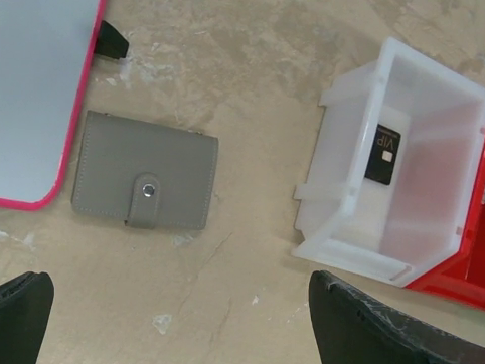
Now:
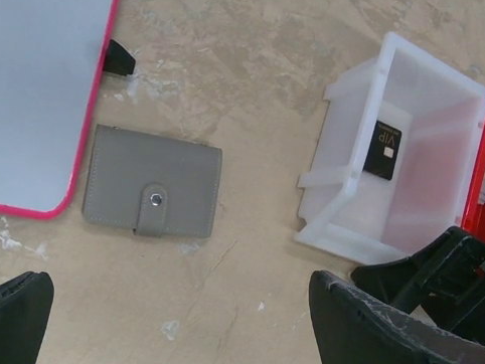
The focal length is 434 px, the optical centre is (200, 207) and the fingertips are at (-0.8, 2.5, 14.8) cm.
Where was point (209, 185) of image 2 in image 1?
[204, 175]
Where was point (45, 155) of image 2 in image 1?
[32, 144]
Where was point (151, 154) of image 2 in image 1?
[144, 143]
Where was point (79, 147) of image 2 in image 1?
[69, 136]
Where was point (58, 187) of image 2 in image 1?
[46, 178]
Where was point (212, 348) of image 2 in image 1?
[205, 342]
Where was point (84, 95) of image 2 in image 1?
[73, 82]
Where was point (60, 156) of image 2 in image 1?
[48, 147]
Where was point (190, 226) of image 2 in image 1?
[184, 218]
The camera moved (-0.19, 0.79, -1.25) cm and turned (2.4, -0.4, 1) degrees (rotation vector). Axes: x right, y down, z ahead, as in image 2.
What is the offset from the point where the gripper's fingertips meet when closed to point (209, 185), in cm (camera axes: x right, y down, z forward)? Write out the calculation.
In image 1: (204, 175)
Lens distortion: small
Without the rotation = (204, 175) rotated by (-2.4, 0.4, -1) degrees = (207, 193)
Shift in y = 193 − 185 = 8 px, too small to triangulate
Depth ≈ 35.6 cm
Right of the camera = (x − centre x) × depth / focal length = (209 − 200) × 35.6 / 434 = 0.7 cm
Down from the camera = (y − centre y) × depth / focal length = (185 − 207) × 35.6 / 434 = -1.8 cm
From the fingertips = (right, down, depth) − fingertips = (0.7, -1.8, 35.6) − (-0.8, 2.5, 14.8) = (1.5, -4.3, 20.8) cm
If I closed now, would that point be between the fingertips? no
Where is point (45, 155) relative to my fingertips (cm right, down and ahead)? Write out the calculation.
In image 1: (32, 144)
Lens distortion: small
Without the rotation = (32, 144) rotated by (-2.4, 0.4, -1) degrees = (35, 165)
Shift in x = 35 − 45 = -10 px
Pixels from centre = 35 − 200 = -165 px
Depth = (focal length × move right − pixels from centre × move ahead) / shift = (434 × (-0.19) − (-165) × (-1.25)) / (-10) = (-82.46 − 206.25) / (-10) = -288.71 / (-10) = 28.9 cm
Right of the camera = (x − centre x) × depth / focal length = (45 − 200) × 28.9 / 434 = -10.3 cm
Down from the camera = (y − centre y) × depth / focal length = (155 − 207) × 28.9 / 434 = -3.5 cm
From the fingertips = (right, down, depth) − fingertips = (-10.3, -3.5, 28.9) − (-0.8, 2.5, 14.8) = (-9.5, -6.0, 14.1) cm
If I closed now, would that point be between the fingertips? no
